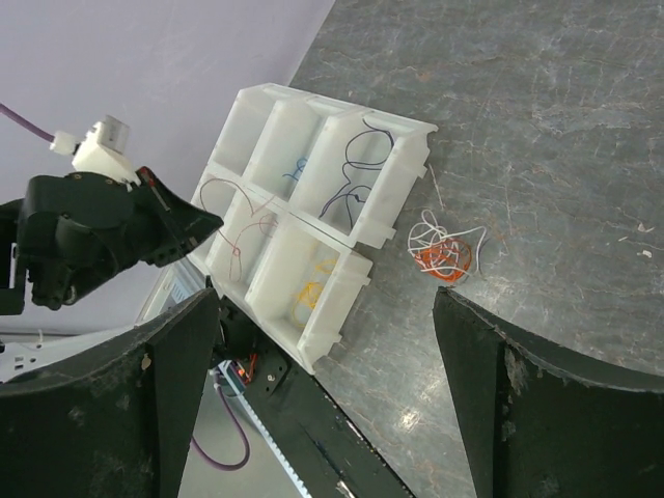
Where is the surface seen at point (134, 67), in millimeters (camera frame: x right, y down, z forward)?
(-310, -288, 636)

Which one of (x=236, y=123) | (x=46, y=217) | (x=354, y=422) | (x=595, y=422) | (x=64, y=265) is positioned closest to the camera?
(x=595, y=422)

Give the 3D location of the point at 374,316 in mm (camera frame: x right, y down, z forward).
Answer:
(58, 89, 538)

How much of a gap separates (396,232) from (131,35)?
19.71 inches

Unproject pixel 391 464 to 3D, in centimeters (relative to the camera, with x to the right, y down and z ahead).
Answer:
(7.4, 25.8, 48.3)

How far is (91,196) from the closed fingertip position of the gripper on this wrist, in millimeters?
298

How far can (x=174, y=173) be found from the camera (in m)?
0.77

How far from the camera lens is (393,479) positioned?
1.564 feet

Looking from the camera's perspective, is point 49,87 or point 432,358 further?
point 49,87

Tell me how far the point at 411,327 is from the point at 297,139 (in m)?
0.35

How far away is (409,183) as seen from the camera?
20.69 inches

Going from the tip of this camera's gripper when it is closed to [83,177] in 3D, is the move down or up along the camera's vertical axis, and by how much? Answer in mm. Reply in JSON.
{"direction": "up", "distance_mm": 82}

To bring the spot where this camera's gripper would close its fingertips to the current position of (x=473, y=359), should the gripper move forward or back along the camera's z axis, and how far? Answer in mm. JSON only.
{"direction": "back", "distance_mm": 38}

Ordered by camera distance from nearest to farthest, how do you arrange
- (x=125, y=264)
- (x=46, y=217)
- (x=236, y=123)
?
(x=46, y=217)
(x=125, y=264)
(x=236, y=123)

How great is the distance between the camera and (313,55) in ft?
2.34

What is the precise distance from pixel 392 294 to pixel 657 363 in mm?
274

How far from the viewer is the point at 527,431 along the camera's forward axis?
0.269 feet

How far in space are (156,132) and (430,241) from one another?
515mm

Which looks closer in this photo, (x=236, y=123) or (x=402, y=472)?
(x=402, y=472)

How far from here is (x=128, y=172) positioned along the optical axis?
1.297ft

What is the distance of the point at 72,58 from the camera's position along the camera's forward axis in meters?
0.58

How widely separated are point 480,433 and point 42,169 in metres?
0.73

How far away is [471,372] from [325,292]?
386 mm

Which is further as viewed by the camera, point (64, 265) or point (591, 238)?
point (591, 238)

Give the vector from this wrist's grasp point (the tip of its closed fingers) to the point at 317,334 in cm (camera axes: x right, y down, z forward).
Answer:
(-1.3, 9.0, 36.6)

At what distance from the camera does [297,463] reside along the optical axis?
56.2 centimetres

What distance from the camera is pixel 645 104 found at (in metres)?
0.40
